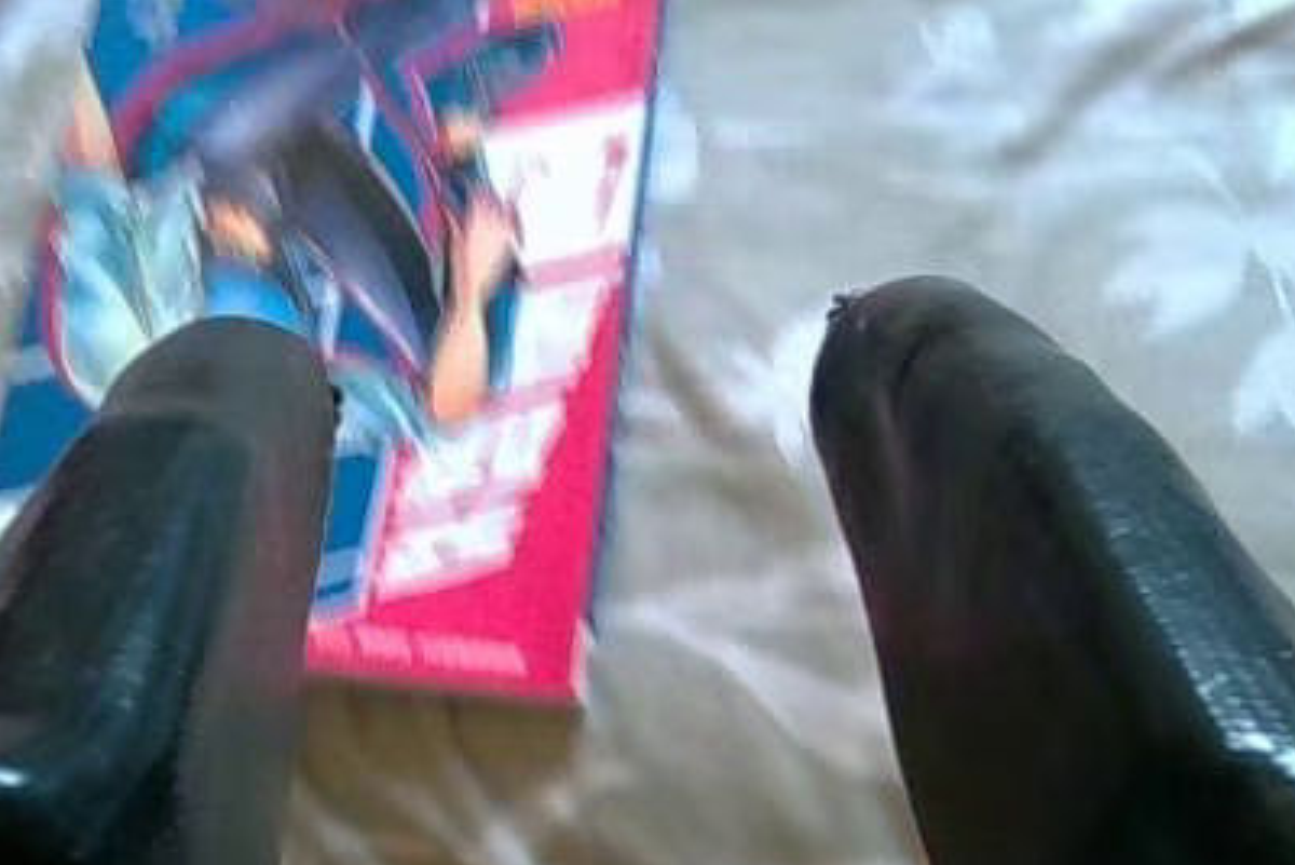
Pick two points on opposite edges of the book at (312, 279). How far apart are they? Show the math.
Physical size: about 15.1 cm
Opposite edges: (39, 246), (627, 318)
Size in pixels = sqrt((627 - 39)^2 + (318 - 246)^2) = 592 px
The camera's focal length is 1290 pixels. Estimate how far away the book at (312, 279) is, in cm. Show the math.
Distance = focal length * physical size / size in pixels = 1290 * 15.1 / 592 = 32.9 cm
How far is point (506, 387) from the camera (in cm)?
31.5
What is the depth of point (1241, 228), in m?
0.322
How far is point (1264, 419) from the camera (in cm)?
30.7
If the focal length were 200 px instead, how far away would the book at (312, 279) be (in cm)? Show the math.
Distance = focal length * physical size / size in pixels = 200 * 15.1 / 592 = 5.1 cm
